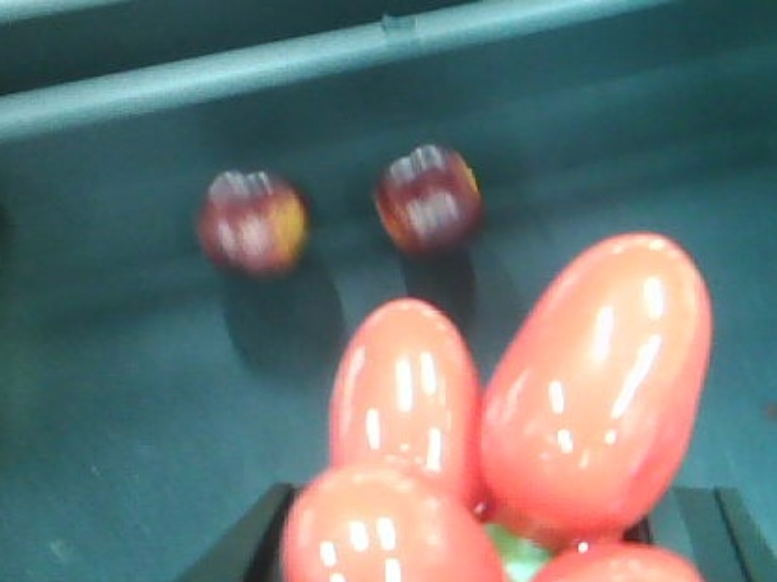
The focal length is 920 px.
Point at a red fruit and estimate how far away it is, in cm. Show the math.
Position in the image: (596, 386)
Edge pixels: (528, 536), (673, 245)
Apparent size = sqrt((673 - 528)**2 + (536 - 245)**2) = 325 px
True size ~ 3.8 cm
Depth = focal length * true size / apparent size = 920 * 3.8 / 325 = 10.8 cm
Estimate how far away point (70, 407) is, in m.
0.533
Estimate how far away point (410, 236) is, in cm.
56.0
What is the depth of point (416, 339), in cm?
11.8
